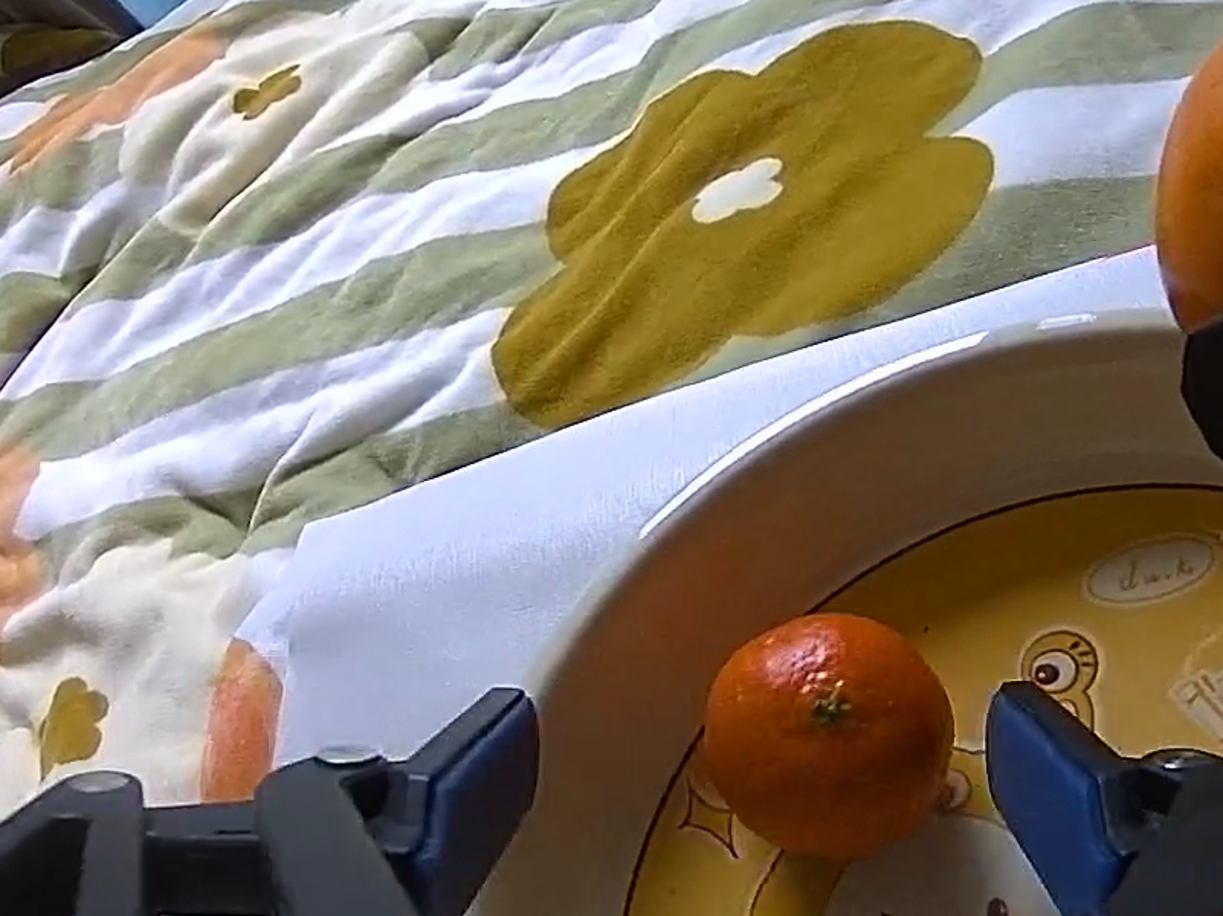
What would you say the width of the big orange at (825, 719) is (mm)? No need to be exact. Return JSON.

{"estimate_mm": 35}

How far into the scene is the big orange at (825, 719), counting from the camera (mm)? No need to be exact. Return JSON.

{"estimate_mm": 152}

